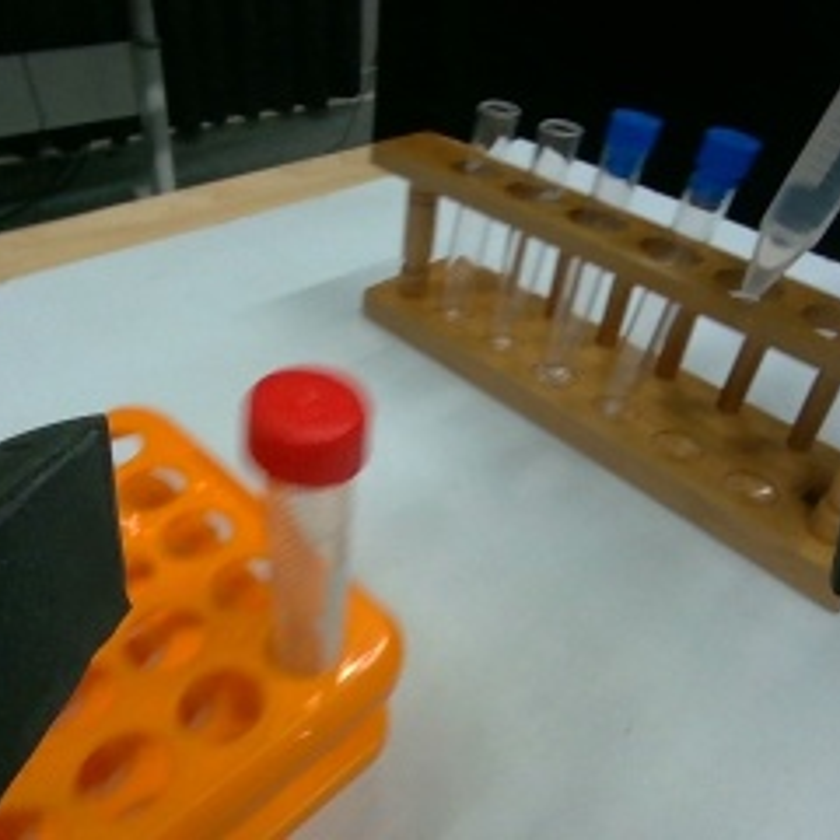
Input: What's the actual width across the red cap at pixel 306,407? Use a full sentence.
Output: Edge to edge, the red cap at pixel 306,407 spans 1.9 cm.
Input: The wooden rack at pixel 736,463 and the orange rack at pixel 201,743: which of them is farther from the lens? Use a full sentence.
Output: Measured from the camera, the farther of the wooden rack at pixel 736,463 and the orange rack at pixel 201,743 is the wooden rack.
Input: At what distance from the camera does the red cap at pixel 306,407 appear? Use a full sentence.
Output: From where the picture was taken, the red cap at pixel 306,407 is about 12.5 cm away.
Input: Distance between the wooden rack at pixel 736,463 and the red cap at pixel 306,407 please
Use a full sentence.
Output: As the crow flies, the wooden rack at pixel 736,463 to the red cap at pixel 306,407 is 21.7 cm.
